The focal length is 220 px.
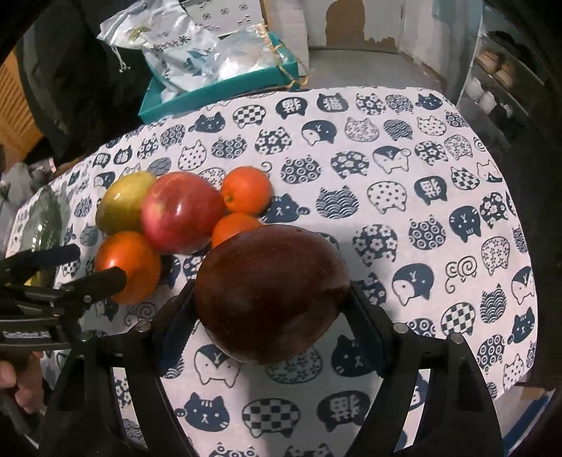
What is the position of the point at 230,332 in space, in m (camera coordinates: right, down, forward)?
(-0.018, 0.046, 0.085)

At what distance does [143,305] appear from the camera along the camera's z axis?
0.178 metres

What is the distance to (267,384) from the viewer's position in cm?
12.9

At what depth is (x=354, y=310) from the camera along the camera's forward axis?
0.094 m

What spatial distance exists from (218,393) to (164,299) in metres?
0.100

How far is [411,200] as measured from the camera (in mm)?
180

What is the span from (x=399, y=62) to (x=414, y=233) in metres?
1.582

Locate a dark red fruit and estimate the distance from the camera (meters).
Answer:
[272, 292], 0.083 meters

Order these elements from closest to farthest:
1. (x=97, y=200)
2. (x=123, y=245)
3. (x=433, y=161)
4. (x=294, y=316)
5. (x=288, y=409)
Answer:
(x=294, y=316) → (x=288, y=409) → (x=123, y=245) → (x=433, y=161) → (x=97, y=200)

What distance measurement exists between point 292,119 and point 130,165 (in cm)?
23.2

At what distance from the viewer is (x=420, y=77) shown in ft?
2.864

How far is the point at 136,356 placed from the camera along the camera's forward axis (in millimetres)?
55

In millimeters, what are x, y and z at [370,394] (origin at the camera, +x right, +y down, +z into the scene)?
(73, 125, 113)

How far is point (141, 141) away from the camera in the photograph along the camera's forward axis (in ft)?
0.862

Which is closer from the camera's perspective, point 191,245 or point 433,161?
point 191,245

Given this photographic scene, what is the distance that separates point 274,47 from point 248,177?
12.79 inches

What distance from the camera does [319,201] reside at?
200mm

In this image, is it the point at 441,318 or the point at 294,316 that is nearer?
the point at 294,316
